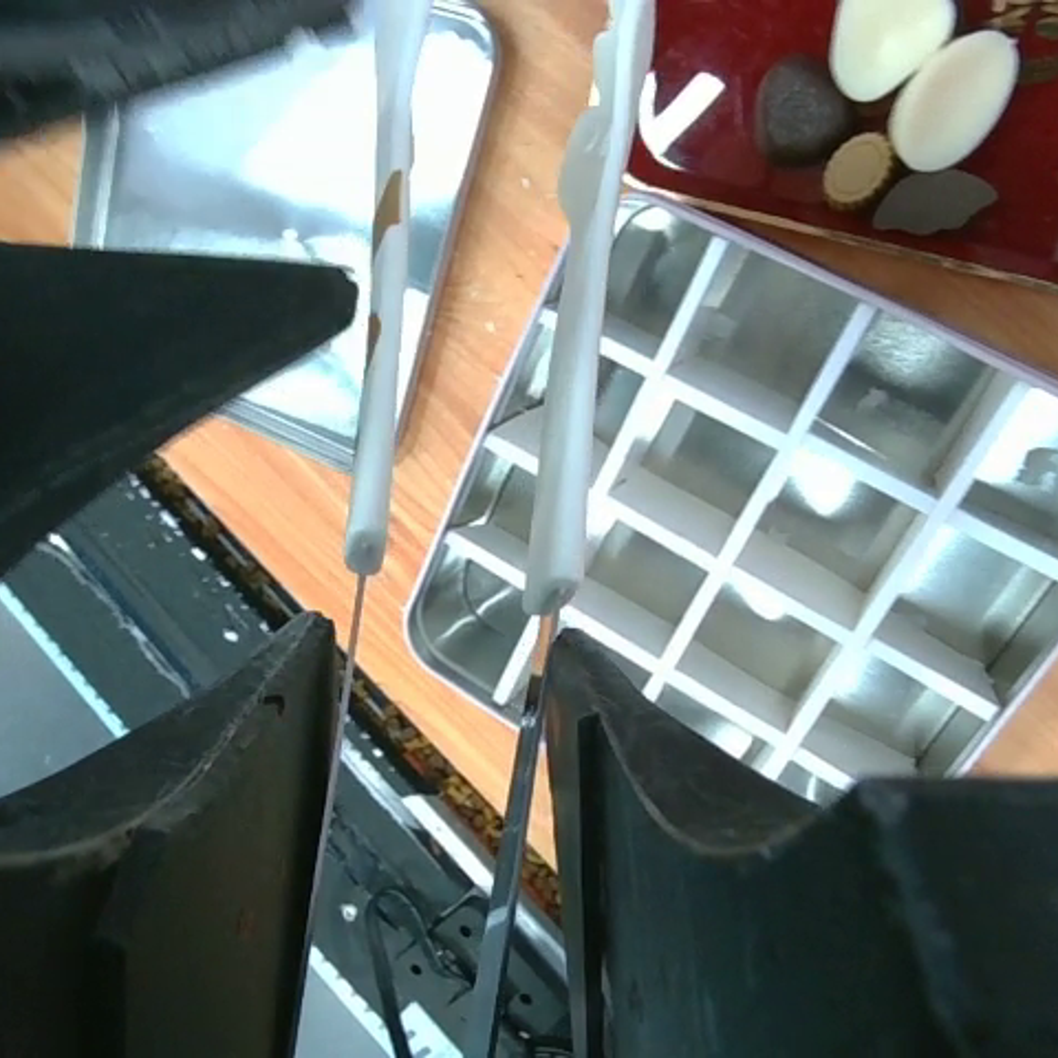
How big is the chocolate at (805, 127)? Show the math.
Physical span ≈ 3.1 cm
Edge pixels: (767, 75), (827, 156)
Span in the image = sqrt((827 - 767)^2 + (156 - 75)^2) = 101 px
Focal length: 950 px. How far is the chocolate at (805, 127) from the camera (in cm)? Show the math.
Distance from the camera = focal length * physical span / span in the image = 950 * 3.1 / 101 = 29.2 cm
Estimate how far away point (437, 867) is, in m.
0.45
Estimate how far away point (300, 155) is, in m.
0.39
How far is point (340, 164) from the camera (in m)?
0.38
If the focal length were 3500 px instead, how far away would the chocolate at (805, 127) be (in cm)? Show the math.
Distance from the camera = focal length * physical span / span in the image = 3500 * 3.1 / 101 = 107.4 cm
